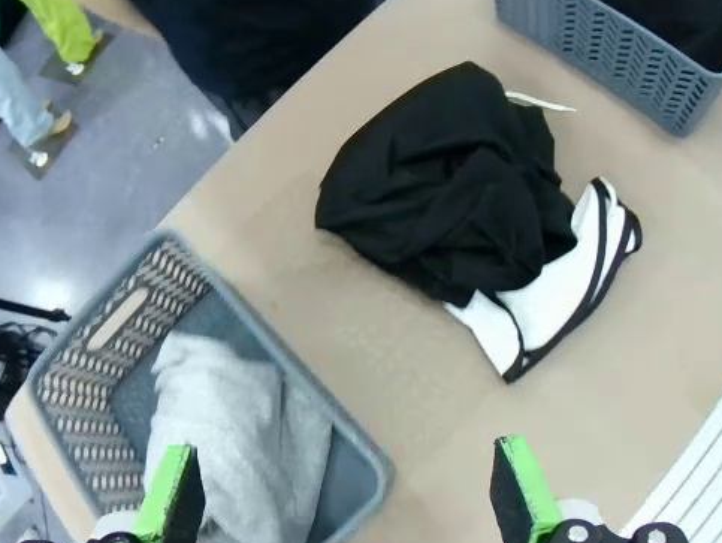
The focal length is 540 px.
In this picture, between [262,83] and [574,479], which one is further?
[262,83]

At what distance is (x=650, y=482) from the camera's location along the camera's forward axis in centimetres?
42.4

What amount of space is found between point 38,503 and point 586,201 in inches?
73.72

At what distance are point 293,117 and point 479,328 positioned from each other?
33.6cm

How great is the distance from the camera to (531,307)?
476 mm

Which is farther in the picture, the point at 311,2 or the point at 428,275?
the point at 311,2

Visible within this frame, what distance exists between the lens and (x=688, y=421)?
0.43 m

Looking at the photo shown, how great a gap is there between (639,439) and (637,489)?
4.8 cm

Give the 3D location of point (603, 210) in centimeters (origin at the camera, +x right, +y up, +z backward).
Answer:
(22.7, 5.8, -47.1)

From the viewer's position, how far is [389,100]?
1.992ft

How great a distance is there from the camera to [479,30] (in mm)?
613

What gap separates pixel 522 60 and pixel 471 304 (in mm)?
306

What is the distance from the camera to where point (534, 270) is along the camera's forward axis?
45.6 centimetres

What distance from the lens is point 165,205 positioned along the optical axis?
1731 mm

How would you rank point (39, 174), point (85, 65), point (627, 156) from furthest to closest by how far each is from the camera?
point (85, 65) → point (39, 174) → point (627, 156)

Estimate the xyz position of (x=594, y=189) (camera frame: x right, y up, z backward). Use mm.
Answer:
(226, 79, -486)

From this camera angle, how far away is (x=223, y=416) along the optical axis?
42.3 cm

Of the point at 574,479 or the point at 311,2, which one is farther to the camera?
the point at 311,2

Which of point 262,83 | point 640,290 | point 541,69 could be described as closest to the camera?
point 640,290

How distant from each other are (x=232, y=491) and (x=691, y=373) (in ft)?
1.40

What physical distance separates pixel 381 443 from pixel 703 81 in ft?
1.51

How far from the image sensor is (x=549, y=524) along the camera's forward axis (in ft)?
0.32

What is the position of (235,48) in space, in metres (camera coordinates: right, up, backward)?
(-0.163, 0.294, -0.658)
